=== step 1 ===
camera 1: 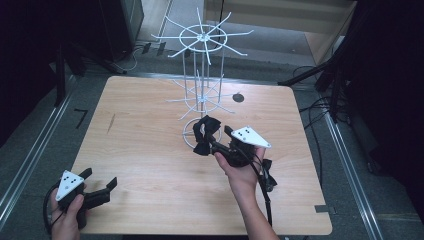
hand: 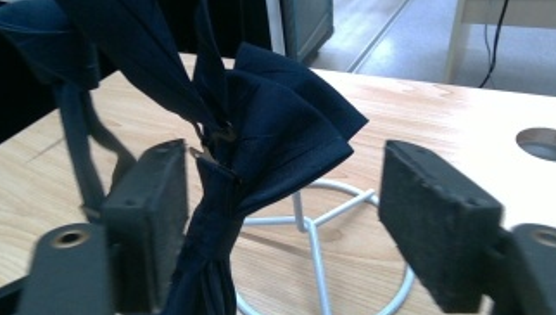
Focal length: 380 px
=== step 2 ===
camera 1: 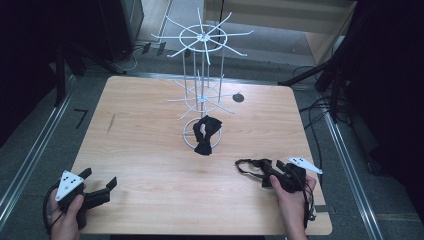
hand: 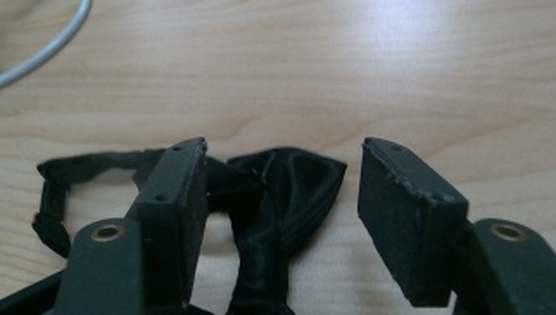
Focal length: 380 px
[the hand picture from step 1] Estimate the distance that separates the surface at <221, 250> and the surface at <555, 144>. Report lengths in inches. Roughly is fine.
Best guess: 14 inches.
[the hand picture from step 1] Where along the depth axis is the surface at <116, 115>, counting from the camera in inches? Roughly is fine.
Estimated at 18 inches.
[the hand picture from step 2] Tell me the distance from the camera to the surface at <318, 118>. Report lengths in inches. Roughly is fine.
7 inches.
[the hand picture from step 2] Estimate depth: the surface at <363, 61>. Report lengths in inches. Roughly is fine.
It's about 7 inches away.
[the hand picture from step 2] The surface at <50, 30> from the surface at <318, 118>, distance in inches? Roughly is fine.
Roughly 8 inches.
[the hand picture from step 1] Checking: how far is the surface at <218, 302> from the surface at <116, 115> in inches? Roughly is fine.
It comes to 16 inches.
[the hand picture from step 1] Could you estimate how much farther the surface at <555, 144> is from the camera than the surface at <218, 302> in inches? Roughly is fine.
It's 9 inches deeper.
